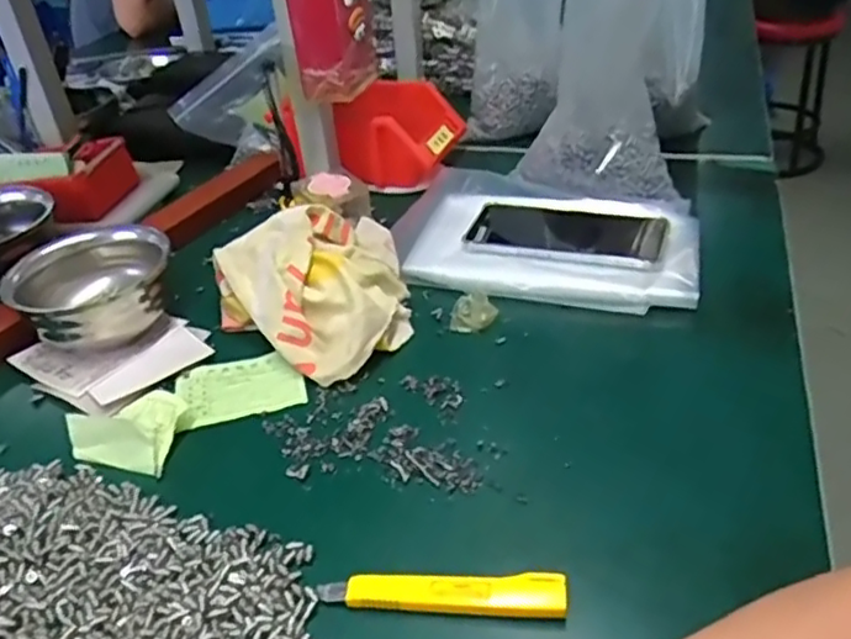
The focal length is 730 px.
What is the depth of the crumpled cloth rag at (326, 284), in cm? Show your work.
Edge pixels: (219, 292), (409, 292)
Physical span across the view ≈ 14.8 cm
Span in the image = 409 − 219 = 190 px
Distance from the camera = focal length × physical span / span in the image = 730 × 14.8 / 190 = 56.9 cm
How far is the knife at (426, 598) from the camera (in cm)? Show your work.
Edge pixels: (318, 595), (567, 595)
Physical span across the view ≈ 13.0 cm
Span in the image = 567 − 318 = 249 px
Distance from the camera = focal length × physical span / span in the image = 730 × 13.0 / 249 = 38.1 cm
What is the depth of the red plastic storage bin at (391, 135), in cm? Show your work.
Edge pixels: (334, 128), (466, 128)
Physical span across the view ≈ 14.3 cm
Span in the image = 466 − 334 = 132 px
Distance from the camera = focal length × physical span / span in the image = 730 × 14.3 / 132 = 79.1 cm
